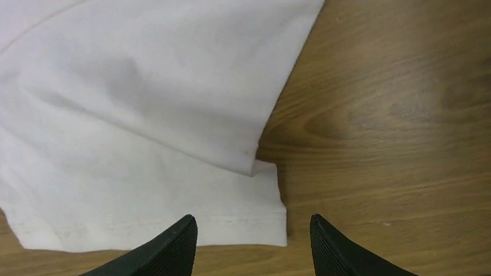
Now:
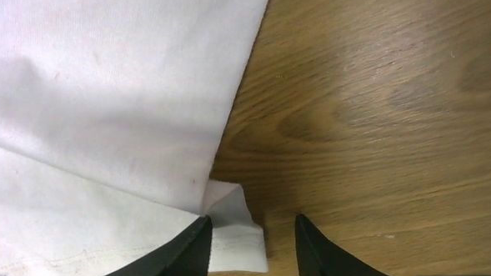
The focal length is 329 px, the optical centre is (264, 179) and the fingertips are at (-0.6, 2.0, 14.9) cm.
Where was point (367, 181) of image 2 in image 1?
[370, 174]
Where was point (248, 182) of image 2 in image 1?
[278, 168]
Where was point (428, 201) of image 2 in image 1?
[418, 195]
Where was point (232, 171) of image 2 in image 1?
[268, 157]
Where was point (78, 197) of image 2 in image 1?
[144, 170]
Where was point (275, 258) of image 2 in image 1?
[292, 237]
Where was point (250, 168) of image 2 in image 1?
[281, 157]
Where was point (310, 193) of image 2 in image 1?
[326, 181]
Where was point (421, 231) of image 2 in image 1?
[412, 221]
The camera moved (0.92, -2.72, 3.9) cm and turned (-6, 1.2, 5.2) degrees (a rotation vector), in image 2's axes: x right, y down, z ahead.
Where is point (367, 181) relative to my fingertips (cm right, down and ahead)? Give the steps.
Match in image 1: (370, 174)
Lens distortion: small
With the camera's turn undone = (370, 174) rotated by (6, -1.2, -5.2) degrees = (361, 130)
Shift in y = 130 - 181 = -51 px
Pixels from centre = 130 - 179 = -49 px
Depth = (focal length × move down - pixels from centre × move ahead) / shift = (329 × (-2.72) - (-49) × 3.9) / (-51) = (-894.88 - (-191.1)) / (-51) = -703.78 / (-51) = 13.8 cm
Right of the camera = (x - centre x) × depth / focal length = (367 - 264) × 13.8 / 329 = 4.3 cm
Down from the camera = (y - centre y) × depth / focal length = (181 - 179) × 13.8 / 329 = 0.1 cm
From the fingertips = (right, down, depth) - fingertips = (4.3, 0.1, 13.8) - (-0.6, 2.0, 14.9) = (4.9, -1.9, -1.1) cm
Would closing now pinch that exact spot? no
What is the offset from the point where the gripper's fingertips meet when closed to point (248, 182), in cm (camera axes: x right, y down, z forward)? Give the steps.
Match in image 1: (278, 168)
Lens distortion: small
With the camera's turn undone = (278, 168) rotated by (6, -1.2, -5.2) degrees = (269, 132)
Shift in y = 132 - 182 = -50 px
Pixels from centre = 132 - 179 = -47 px
Depth = (focal length × move down - pixels from centre × move ahead) / shift = (329 × (-2.72) - (-47) × 3.9) / (-50) = (-894.88 - (-183.3)) / (-50) = -711.58 / (-50) = 14.2 cm
Right of the camera = (x - centre x) × depth / focal length = (248 - 264) × 14.2 / 329 = -0.7 cm
Down from the camera = (y - centre y) × depth / focal length = (182 - 179) × 14.2 / 329 = 0.1 cm
From the fingertips = (right, down, depth) - fingertips = (-0.7, 0.1, 14.2) - (-0.6, 2.0, 14.9) = (-0.1, -1.9, -0.7) cm
Would closing now pinch that exact spot? maybe
